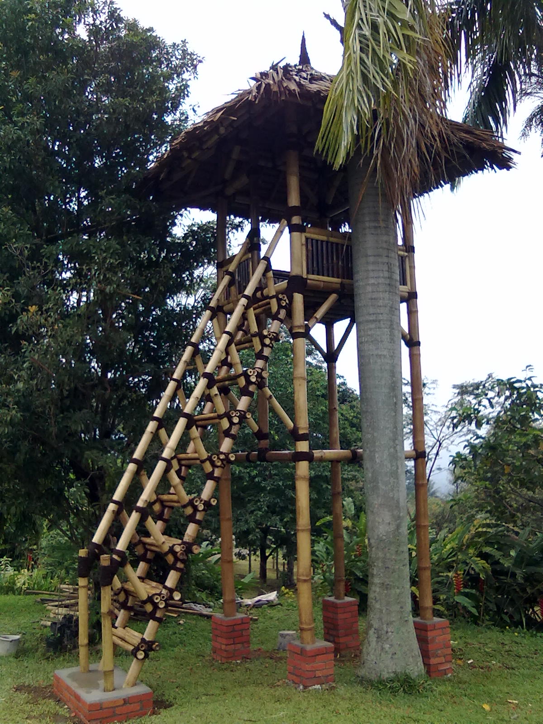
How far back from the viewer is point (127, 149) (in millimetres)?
8031

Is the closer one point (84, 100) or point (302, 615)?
point (302, 615)

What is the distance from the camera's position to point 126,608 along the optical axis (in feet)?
18.8

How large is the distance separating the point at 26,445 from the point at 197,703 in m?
3.00

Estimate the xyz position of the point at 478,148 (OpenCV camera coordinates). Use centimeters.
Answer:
(203, -209, 668)

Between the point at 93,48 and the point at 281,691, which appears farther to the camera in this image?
the point at 93,48

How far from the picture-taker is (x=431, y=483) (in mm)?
34125

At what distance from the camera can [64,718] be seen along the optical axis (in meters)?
5.18

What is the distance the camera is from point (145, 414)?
25.7 feet

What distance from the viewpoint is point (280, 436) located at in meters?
14.6

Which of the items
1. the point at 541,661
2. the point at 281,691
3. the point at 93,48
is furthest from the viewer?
the point at 93,48

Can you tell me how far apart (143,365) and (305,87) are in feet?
11.6

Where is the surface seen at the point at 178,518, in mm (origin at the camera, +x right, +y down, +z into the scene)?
(-1215, 2043, 8914)

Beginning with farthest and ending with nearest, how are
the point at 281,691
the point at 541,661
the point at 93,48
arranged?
1. the point at 93,48
2. the point at 541,661
3. the point at 281,691

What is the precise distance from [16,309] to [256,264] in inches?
101

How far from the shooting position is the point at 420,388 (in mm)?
6781

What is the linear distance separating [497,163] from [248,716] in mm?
5573

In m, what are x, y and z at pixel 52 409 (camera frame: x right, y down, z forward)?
(-2.21, 0.48, 6.91)

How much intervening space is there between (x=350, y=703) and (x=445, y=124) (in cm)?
502

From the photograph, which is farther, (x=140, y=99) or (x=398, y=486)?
(x=140, y=99)

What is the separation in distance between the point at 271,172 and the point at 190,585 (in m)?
5.90

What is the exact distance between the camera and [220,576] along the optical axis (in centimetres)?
1091

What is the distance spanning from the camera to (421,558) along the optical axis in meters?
6.50
